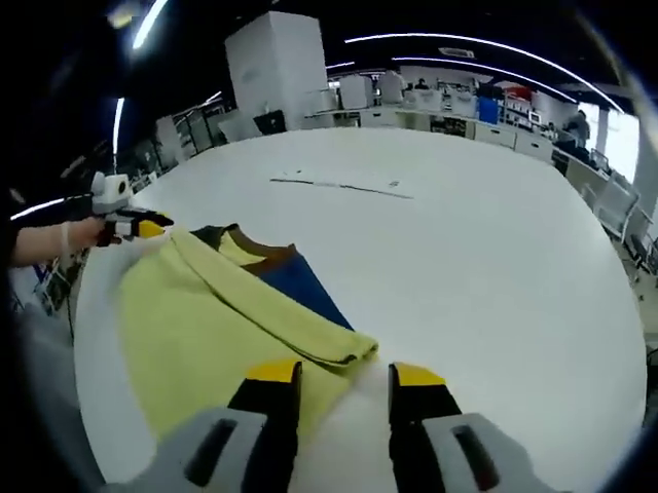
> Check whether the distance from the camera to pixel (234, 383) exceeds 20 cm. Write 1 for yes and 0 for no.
0
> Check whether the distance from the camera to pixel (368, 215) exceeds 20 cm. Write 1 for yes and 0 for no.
1
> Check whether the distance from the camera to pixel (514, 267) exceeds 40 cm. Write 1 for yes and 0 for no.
0
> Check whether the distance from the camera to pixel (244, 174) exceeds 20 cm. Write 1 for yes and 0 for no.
1
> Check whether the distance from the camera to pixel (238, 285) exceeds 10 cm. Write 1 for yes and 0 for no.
1
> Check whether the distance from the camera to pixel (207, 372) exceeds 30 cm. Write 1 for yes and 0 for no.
0
